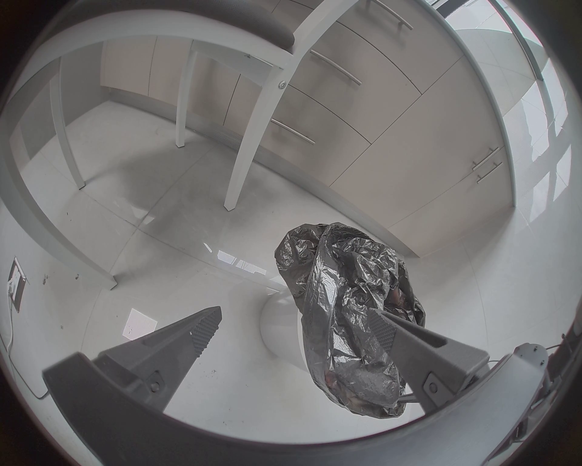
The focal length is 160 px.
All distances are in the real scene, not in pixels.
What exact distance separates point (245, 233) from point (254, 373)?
36.5 centimetres

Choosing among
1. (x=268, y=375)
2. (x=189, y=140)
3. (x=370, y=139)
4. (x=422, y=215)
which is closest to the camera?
(x=268, y=375)

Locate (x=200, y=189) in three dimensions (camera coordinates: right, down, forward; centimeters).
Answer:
(-27.9, -13.4, 43.5)

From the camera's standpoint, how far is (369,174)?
0.510m

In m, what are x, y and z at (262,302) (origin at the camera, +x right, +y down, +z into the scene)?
(-0.071, 0.177, 0.378)

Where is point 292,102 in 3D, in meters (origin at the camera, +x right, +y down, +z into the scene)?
(0.004, -0.379, 0.375)

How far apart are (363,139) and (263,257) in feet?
1.554

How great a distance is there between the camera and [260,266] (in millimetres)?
421

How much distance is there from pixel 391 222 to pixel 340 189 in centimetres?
31.2

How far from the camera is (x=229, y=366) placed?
0.263 metres

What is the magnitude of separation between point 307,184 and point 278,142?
232 millimetres

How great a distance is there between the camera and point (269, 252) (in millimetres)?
458

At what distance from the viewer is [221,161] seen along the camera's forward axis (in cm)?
52.9

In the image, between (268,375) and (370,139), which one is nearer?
(268,375)

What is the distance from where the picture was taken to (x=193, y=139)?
50.9cm

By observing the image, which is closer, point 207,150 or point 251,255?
point 251,255

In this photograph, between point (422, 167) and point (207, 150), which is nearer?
point (422, 167)

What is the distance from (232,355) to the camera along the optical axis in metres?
0.280

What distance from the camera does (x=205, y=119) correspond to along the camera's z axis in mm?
482

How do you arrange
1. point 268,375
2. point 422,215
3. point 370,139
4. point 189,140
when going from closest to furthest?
point 268,375 → point 370,139 → point 189,140 → point 422,215

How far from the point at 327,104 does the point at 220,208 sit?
0.436 metres

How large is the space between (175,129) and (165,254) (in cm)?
54.2

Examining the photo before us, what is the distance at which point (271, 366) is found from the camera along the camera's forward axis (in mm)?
305
